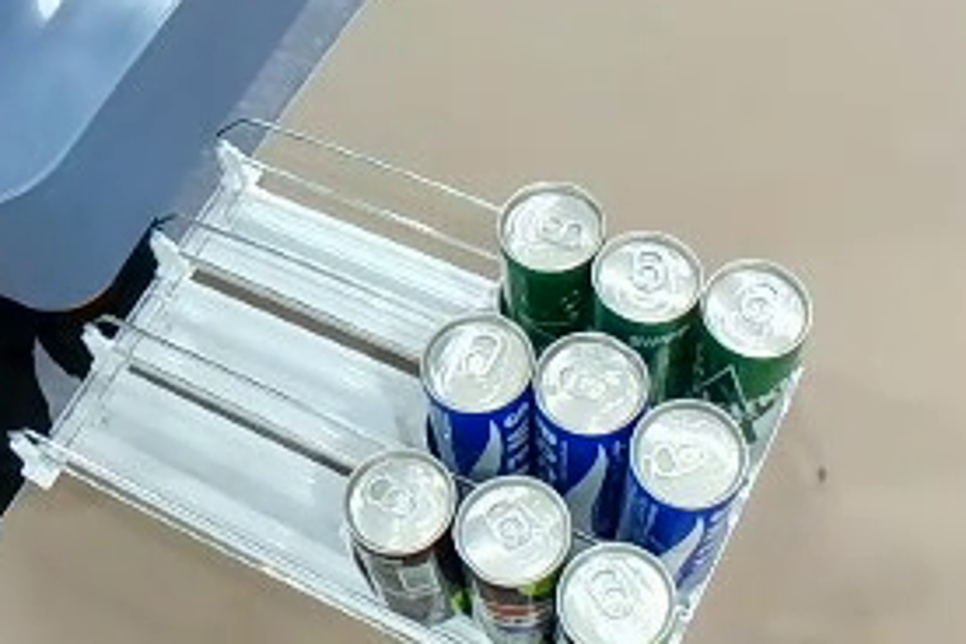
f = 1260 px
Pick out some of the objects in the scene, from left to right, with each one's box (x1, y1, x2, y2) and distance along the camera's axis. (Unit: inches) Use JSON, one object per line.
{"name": "blue soda can", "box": [420, 315, 536, 480], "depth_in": 22.2}
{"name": "green soda can", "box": [497, 182, 606, 350], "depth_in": 23.0}
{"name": "blue soda can", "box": [536, 332, 651, 539], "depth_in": 21.6}
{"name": "green soda can", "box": [592, 231, 704, 402], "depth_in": 22.3}
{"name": "blue soda can", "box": [620, 399, 749, 592], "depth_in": 20.9}
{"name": "green soda can", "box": [693, 259, 812, 430], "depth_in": 21.7}

